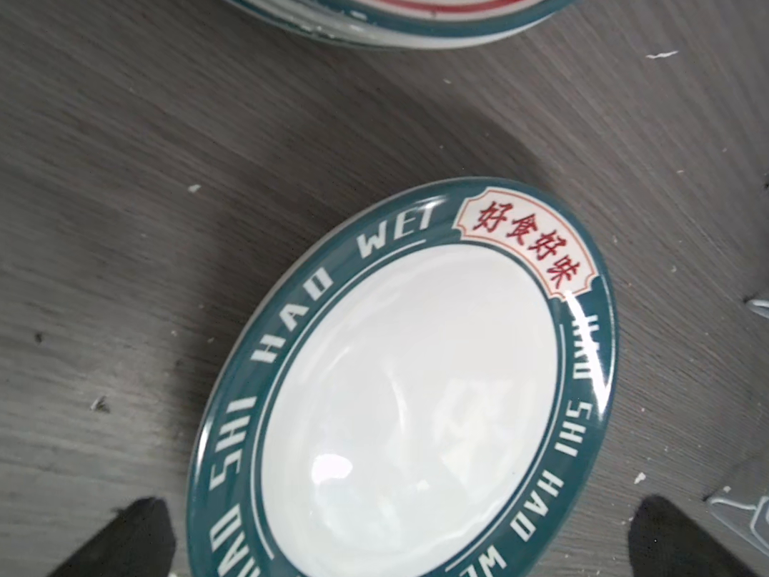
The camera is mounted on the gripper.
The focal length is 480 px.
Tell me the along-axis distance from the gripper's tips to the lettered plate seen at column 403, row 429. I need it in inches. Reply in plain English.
2.6 inches.
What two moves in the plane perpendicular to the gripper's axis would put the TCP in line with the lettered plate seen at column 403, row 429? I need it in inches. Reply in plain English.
Move 0.2 inches to the right and 1.7 inches down.
